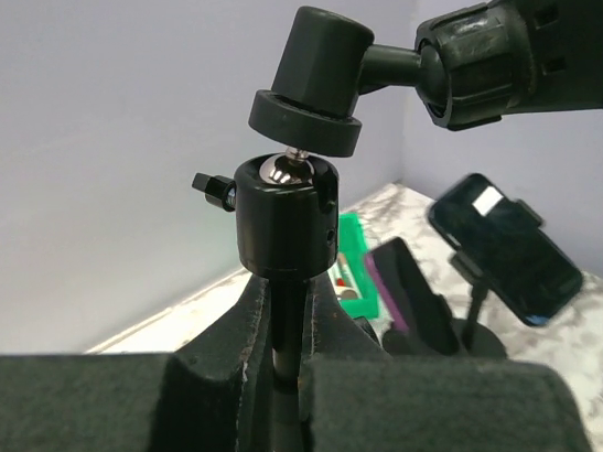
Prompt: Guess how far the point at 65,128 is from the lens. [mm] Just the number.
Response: 481

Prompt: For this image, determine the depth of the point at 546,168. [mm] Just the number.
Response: 695

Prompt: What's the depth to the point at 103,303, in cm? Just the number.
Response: 61.0

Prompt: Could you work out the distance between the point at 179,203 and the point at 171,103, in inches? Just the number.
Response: 5.6

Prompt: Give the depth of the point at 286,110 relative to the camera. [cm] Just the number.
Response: 8.9

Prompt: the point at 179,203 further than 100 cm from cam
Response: No

